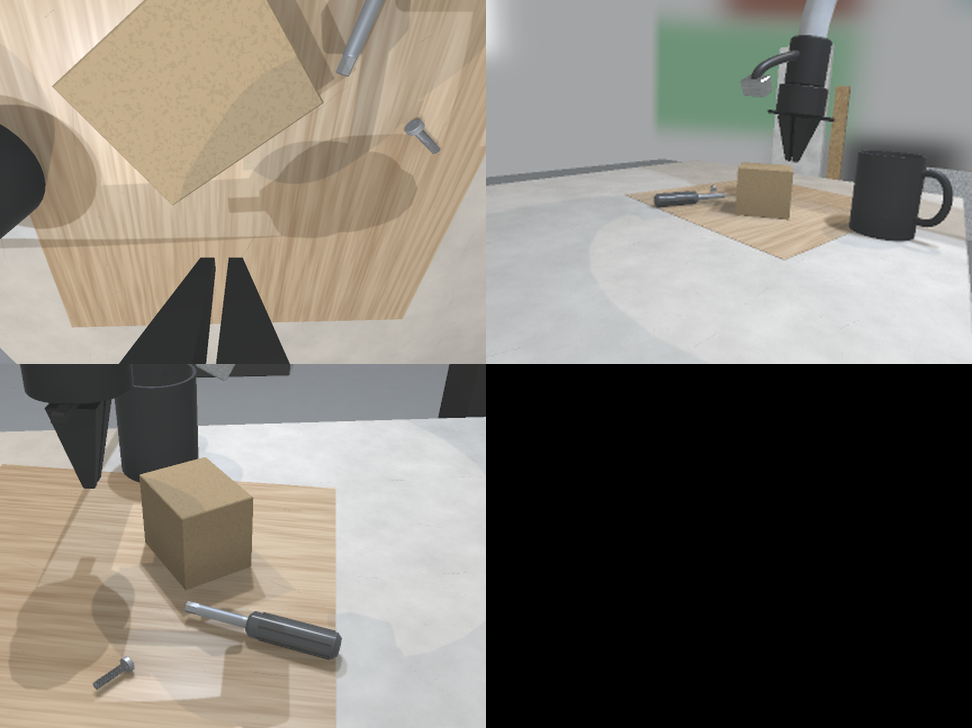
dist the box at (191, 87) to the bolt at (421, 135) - 6.4 in
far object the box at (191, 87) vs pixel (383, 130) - pixel (383, 130)
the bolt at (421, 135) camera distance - 7.0 in
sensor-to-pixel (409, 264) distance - 9.8 in
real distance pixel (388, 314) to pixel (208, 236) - 8.6 in
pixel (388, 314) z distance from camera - 11.0 in
